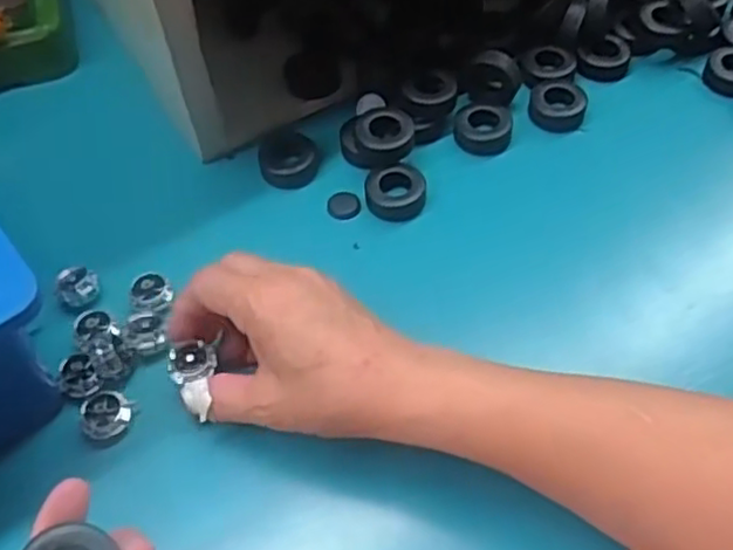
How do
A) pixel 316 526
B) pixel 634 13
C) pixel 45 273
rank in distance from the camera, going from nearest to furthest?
1. pixel 316 526
2. pixel 45 273
3. pixel 634 13

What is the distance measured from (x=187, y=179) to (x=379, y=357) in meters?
0.25

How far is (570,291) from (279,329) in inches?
8.33

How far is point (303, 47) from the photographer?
589mm

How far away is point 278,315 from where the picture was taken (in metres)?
0.35

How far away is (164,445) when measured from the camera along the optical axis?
1.317 ft

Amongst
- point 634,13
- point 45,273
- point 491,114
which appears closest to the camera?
point 45,273

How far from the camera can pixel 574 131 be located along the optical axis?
1.822 ft

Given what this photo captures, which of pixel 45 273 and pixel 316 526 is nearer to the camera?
pixel 316 526

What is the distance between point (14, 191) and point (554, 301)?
0.36 meters

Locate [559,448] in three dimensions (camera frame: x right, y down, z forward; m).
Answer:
(0.081, 0.073, 0.325)

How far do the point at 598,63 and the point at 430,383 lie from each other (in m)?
0.35

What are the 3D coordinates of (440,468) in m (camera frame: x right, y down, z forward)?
(0.036, 0.094, 0.376)

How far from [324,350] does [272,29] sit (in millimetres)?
342

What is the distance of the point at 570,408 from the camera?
325mm

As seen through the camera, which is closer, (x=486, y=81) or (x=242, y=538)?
(x=242, y=538)

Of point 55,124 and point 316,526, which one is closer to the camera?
point 316,526

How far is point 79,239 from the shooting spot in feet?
1.63

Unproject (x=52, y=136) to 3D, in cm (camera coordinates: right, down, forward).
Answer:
(-22.4, -9.9, 55.1)

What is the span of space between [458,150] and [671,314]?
0.595ft

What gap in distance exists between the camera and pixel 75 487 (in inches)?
12.28

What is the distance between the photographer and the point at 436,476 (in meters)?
0.38

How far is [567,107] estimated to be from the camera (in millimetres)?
552
